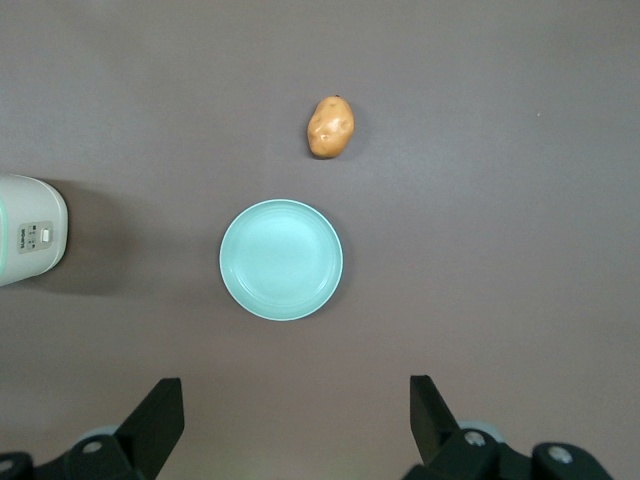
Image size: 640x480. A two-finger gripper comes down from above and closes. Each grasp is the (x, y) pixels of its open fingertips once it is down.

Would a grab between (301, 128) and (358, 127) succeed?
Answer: Yes

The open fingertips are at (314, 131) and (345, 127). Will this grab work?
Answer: No

